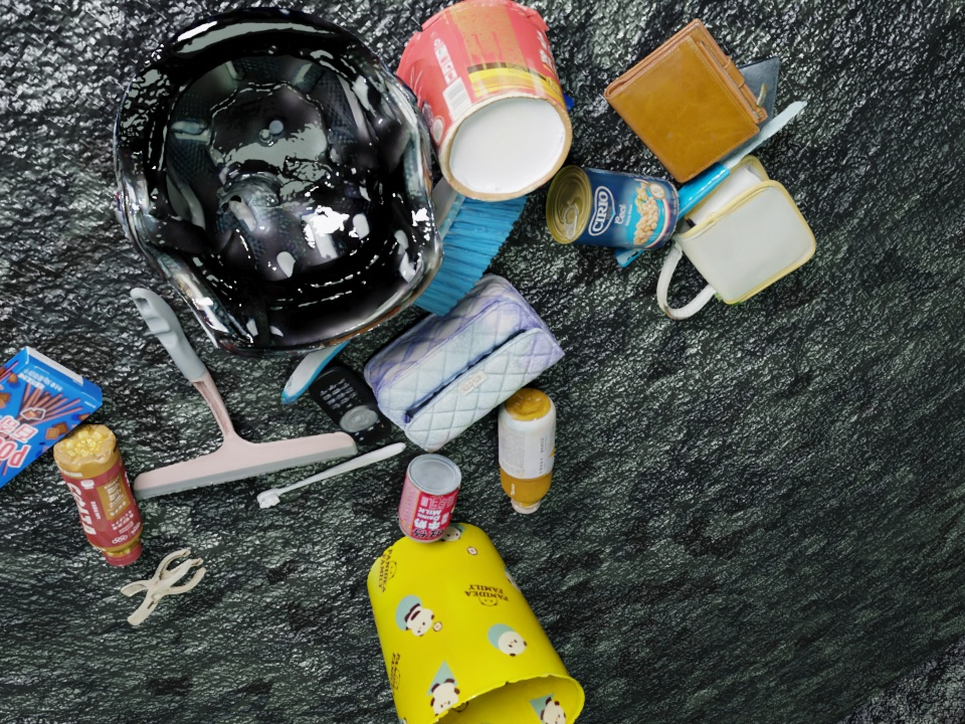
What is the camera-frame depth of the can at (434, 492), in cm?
111.9
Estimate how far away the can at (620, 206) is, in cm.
91.3
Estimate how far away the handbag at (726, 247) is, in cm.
101.7
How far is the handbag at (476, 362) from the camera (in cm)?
98.5
